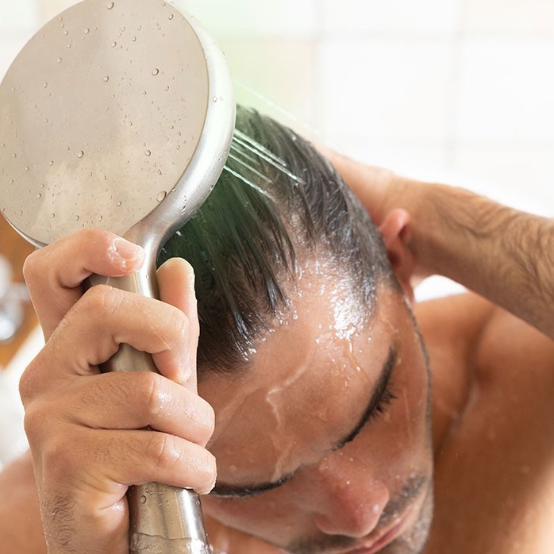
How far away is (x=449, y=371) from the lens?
2.49 feet

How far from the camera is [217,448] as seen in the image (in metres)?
0.45

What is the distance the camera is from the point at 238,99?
0.49 meters

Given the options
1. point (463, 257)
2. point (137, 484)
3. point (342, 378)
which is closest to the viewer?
point (137, 484)

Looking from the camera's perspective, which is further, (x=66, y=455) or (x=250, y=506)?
(x=250, y=506)

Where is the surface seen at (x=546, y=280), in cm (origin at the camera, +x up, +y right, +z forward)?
(0, 19, 57)

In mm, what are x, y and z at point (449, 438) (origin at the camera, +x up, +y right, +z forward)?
(-135, 145, 690)

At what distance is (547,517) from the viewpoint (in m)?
0.65

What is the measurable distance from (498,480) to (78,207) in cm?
45

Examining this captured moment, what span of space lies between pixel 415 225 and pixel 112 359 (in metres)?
0.38

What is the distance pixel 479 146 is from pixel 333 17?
1.11 ft

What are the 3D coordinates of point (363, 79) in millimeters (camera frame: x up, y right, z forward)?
(316, 139, 1331)

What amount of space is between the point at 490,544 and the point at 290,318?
1.00ft

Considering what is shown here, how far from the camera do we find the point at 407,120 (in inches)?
54.1

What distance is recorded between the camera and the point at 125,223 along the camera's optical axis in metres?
0.35

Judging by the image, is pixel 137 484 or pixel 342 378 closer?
pixel 137 484

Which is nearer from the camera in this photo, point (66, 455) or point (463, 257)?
point (66, 455)

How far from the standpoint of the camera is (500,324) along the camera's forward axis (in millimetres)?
782

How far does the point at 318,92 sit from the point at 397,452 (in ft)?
2.81

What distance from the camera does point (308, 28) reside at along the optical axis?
4.08ft

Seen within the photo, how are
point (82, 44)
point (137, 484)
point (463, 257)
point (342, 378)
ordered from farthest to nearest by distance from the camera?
point (463, 257), point (342, 378), point (82, 44), point (137, 484)

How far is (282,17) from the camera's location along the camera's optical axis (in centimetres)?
118

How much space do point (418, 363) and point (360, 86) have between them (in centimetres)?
85
